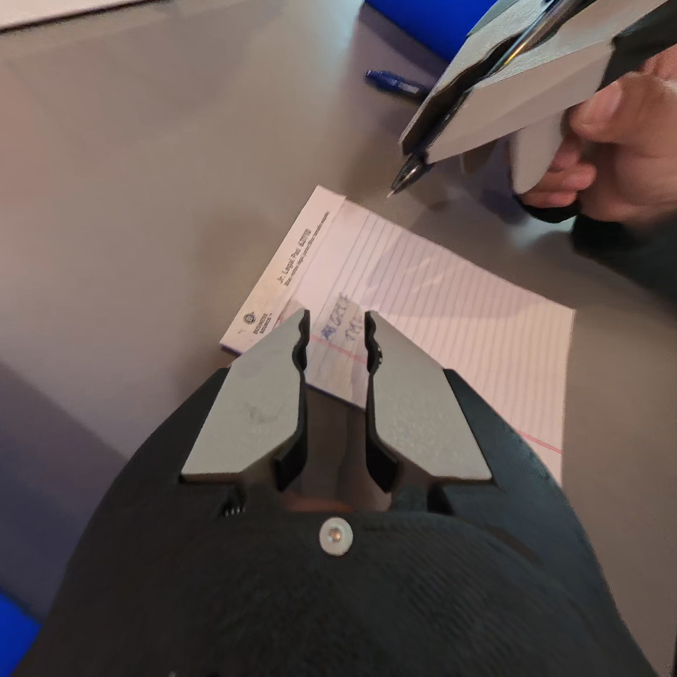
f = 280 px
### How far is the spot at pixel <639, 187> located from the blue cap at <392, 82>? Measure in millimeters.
200 millimeters

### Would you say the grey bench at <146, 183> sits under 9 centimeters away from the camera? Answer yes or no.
no

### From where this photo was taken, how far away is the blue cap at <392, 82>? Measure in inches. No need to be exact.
10 inches

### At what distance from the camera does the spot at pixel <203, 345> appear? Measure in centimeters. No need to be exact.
15 centimeters

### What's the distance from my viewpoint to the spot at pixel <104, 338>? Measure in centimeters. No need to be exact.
14 centimeters

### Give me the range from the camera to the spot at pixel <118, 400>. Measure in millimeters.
135 millimeters

